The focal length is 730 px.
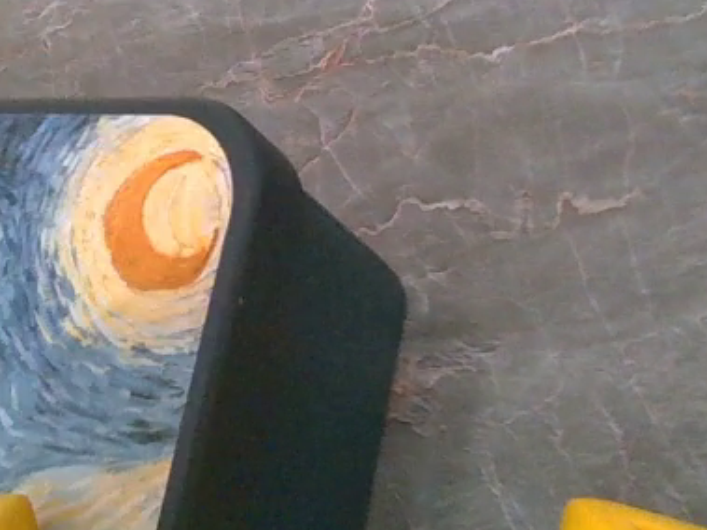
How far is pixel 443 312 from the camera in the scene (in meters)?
0.157

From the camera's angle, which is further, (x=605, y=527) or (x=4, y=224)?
(x=4, y=224)

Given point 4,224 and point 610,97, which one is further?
point 610,97

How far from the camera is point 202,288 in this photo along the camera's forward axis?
0.093 m

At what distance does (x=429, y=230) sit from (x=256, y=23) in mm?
81

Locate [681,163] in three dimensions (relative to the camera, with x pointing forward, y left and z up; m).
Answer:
(0.149, -0.065, 0.020)

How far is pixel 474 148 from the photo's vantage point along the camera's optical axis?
0.165m

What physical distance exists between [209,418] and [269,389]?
0.58 inches

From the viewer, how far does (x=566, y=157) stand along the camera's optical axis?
0.516 ft

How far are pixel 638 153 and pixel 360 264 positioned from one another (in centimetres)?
6.4

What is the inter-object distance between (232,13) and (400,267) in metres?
0.093

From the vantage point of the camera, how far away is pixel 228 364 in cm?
9.1

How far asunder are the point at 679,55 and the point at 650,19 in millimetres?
11

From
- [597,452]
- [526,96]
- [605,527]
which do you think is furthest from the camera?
[526,96]

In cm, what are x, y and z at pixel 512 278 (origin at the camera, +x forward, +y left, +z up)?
(15.4, -3.3, -0.3)

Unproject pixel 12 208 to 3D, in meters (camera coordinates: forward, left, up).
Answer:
(0.108, 0.052, 0.009)

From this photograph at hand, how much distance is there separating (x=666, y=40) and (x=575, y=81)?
0.064 ft

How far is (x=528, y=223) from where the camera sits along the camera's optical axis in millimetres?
156

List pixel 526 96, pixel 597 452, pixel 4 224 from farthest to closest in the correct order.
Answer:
pixel 526 96 > pixel 597 452 > pixel 4 224

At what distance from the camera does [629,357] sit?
0.142 meters

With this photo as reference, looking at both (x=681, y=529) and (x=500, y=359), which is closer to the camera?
(x=681, y=529)

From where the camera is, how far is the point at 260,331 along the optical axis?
0.098 meters

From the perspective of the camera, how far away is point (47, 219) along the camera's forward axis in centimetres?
10.5
